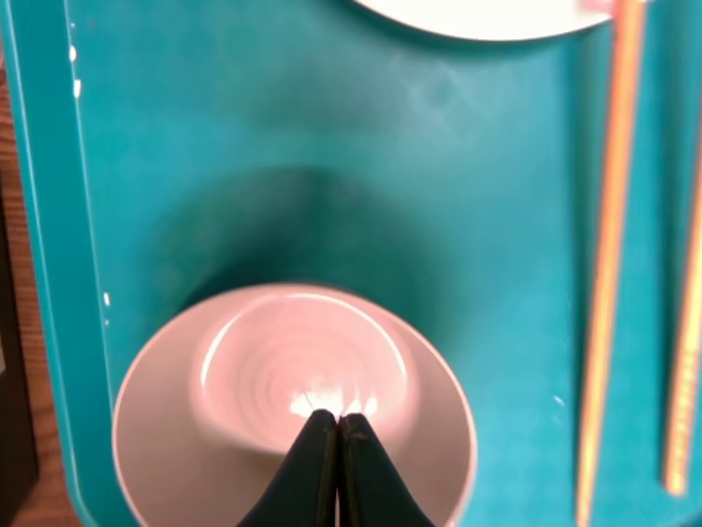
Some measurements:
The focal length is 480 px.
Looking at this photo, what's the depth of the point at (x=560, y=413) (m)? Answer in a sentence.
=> The point at (x=560, y=413) sits about 0.203 meters away.
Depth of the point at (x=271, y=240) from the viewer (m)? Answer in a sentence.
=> It's about 0.186 meters away.
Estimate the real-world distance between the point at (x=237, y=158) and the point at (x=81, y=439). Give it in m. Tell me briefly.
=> Around 0.135 meters.
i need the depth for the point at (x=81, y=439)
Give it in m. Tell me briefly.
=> 0.196 meters, roughly.
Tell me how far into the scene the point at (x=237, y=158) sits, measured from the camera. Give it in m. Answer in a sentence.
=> The point at (x=237, y=158) sits about 0.179 meters away.
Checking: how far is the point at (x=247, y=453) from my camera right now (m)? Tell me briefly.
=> 0.186 meters, roughly.
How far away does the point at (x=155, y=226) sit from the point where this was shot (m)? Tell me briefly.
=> Estimated at 0.185 meters.
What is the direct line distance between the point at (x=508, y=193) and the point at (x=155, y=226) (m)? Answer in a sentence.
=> They're about 0.137 meters apart.
